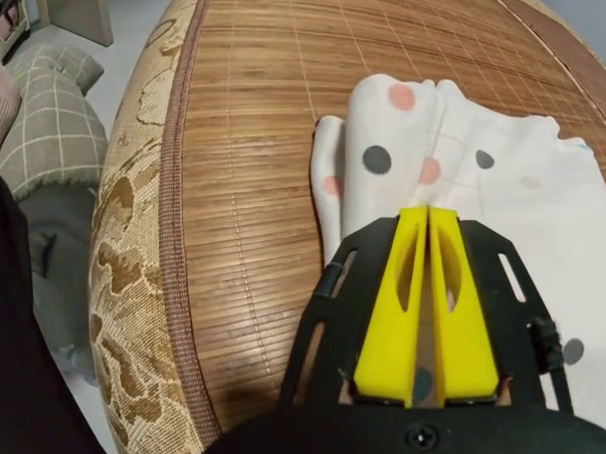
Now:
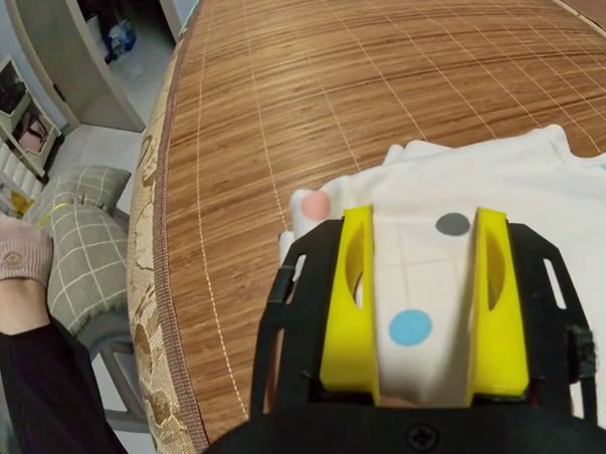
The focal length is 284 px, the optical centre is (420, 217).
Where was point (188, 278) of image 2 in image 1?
[204, 137]
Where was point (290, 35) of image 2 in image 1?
out of view
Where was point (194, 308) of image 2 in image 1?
[205, 165]
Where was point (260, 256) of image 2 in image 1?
[286, 135]
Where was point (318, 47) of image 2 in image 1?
[348, 3]
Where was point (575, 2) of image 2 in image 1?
[553, 45]
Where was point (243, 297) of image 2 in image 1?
[262, 164]
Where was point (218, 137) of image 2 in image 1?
[254, 37]
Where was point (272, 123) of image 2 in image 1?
[307, 43]
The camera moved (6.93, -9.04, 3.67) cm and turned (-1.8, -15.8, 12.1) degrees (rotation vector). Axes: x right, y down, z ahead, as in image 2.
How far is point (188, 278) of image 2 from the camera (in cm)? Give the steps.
In image 1: (204, 137)
Lens distortion: too large to triangulate
Estimated depth ≈ 19.1 cm
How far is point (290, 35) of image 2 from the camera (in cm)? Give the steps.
In image 1: out of view, so can't triangulate
Estimated depth ≈ 37.9 cm
